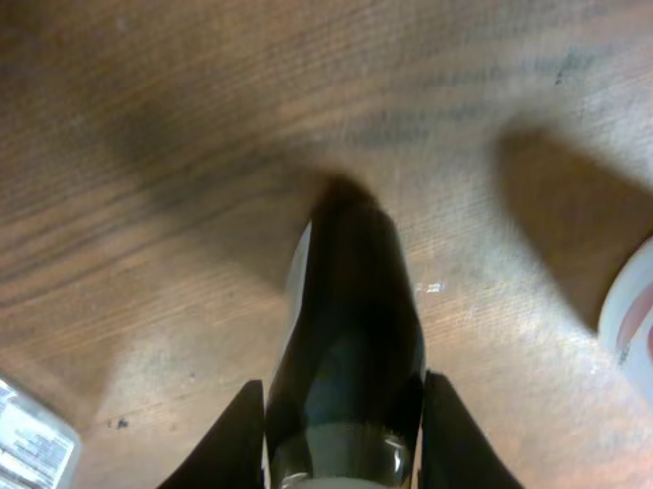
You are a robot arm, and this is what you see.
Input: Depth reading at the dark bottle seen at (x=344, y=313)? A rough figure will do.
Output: The depth is 96mm.
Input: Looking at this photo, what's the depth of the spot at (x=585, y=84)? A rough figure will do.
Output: The depth is 130mm.
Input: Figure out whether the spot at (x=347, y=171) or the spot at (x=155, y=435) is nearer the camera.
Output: The spot at (x=347, y=171) is closer to the camera.
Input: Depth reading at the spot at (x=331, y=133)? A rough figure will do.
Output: 134mm from the camera.
